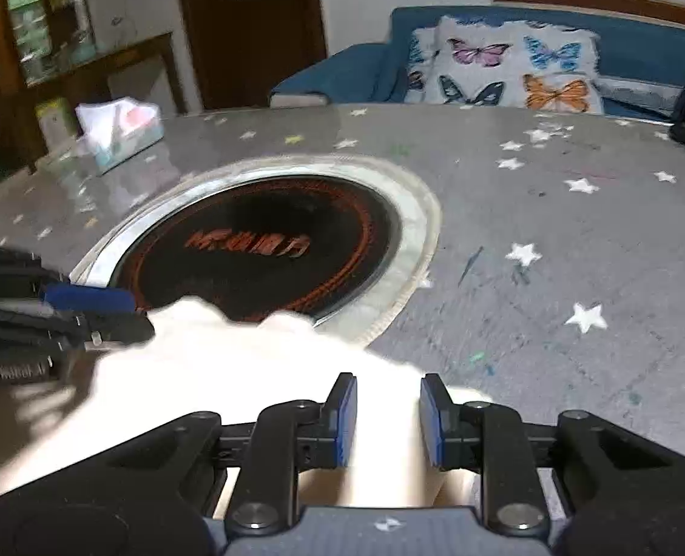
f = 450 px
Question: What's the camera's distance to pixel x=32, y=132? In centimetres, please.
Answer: roughly 331.4 centimetres

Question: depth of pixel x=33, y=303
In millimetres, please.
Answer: roughly 213 millimetres

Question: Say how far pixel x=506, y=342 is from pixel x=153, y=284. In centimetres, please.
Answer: roughly 25.3 centimetres

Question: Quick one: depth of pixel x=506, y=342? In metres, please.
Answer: roughly 0.220 metres

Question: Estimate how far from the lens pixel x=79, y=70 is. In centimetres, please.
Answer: roughly 174.6 centimetres

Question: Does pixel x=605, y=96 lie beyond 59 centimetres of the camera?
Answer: yes

